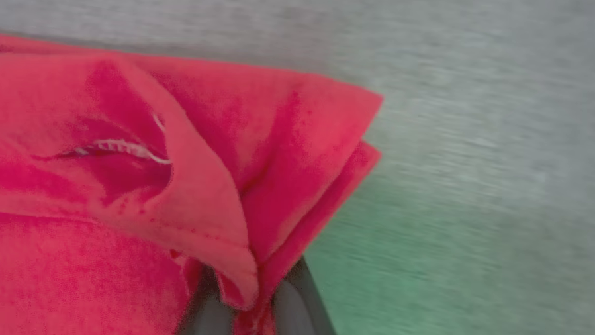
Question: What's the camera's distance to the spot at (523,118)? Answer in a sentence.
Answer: The depth is 10.7 cm.

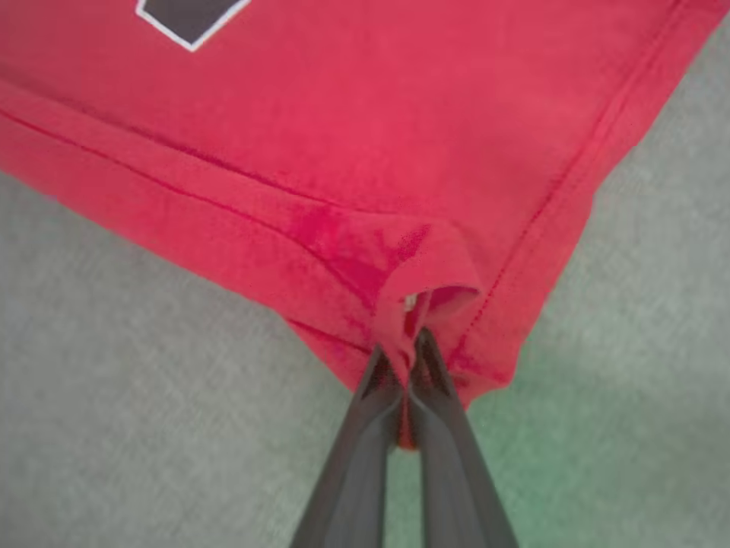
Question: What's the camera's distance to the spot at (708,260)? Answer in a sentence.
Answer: The depth is 13.2 cm.

